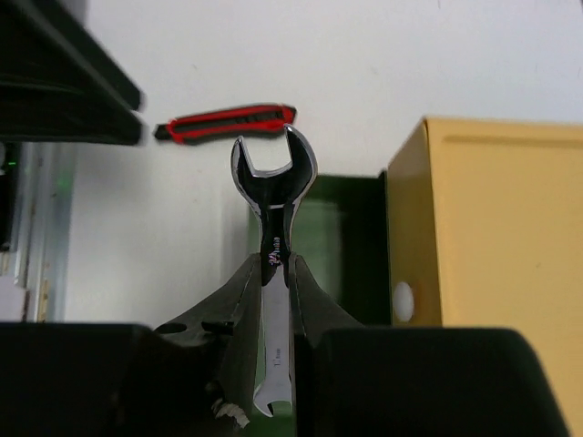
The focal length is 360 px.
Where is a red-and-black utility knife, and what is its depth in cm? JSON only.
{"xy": [256, 120], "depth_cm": 40.3}
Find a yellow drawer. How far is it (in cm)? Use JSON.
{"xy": [486, 195], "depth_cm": 17.6}
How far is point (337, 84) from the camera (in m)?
0.439
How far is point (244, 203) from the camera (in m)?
0.397
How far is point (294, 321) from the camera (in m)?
0.082
